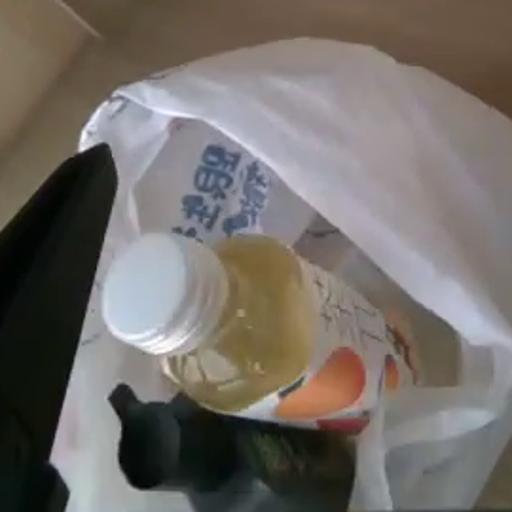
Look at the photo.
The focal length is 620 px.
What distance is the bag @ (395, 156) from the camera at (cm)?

27.3 centimeters

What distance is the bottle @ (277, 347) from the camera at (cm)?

21.2 centimeters

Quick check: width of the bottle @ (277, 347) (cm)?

6.2 centimeters

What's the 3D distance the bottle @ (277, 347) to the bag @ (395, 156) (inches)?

4.1 inches

